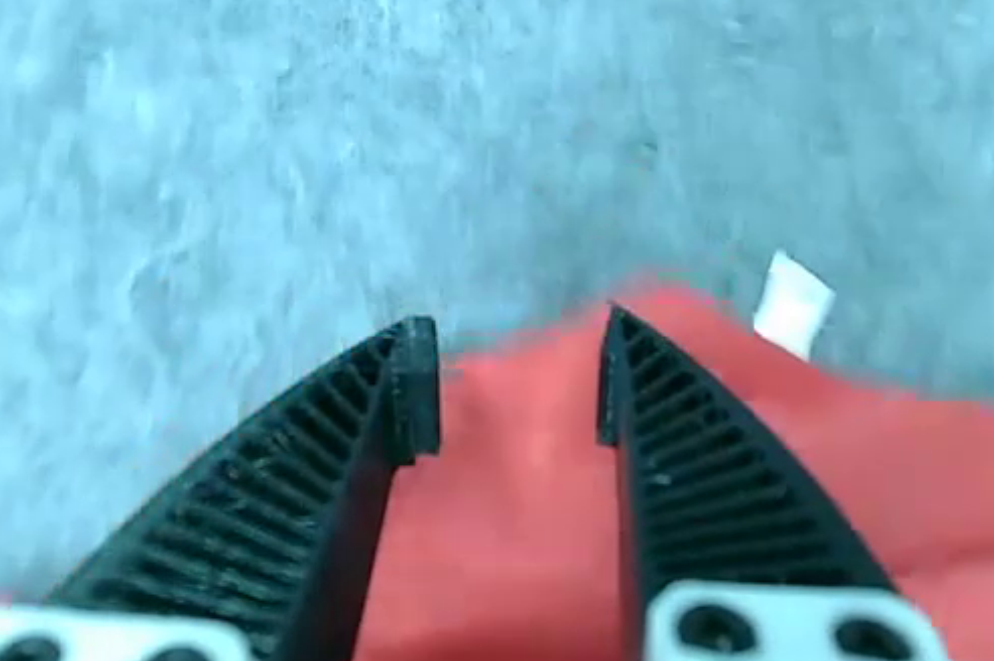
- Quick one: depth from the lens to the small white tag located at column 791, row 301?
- approximately 7in
